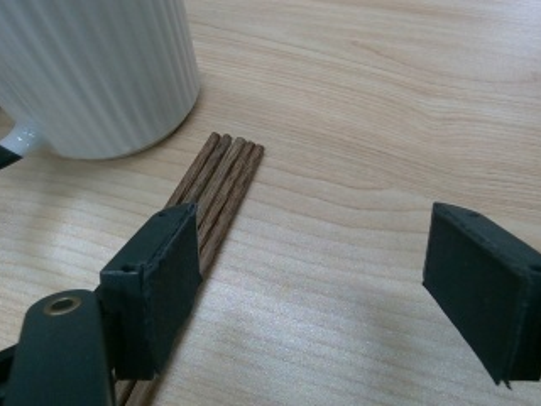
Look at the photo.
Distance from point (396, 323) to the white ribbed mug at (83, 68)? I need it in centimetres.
13.6

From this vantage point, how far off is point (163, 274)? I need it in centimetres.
7.3

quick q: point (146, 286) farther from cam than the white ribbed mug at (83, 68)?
no

